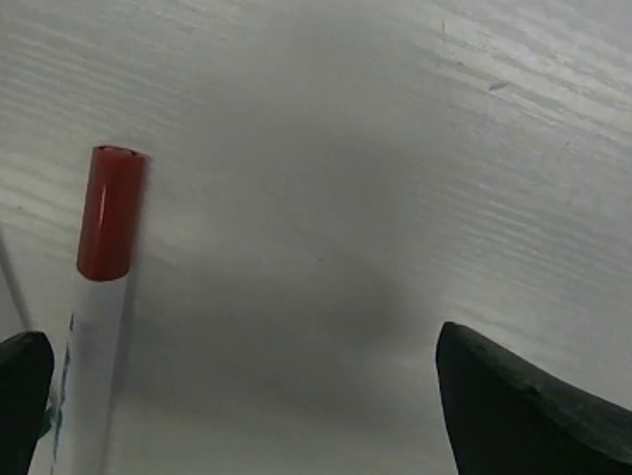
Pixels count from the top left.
How far back from the lens is the surface at column 348, row 315?
A) 0.17 metres
B) 0.54 metres
C) 0.30 metres
D) 0.10 metres
A) 0.17 metres
The surface at column 568, row 331 is less than 0.12 metres from camera, true?
A) Yes
B) No
B) No
Along the viewing direction, how far away is the surface at column 137, row 140?
A) 0.09 metres
B) 0.16 metres
C) 0.05 metres
B) 0.16 metres
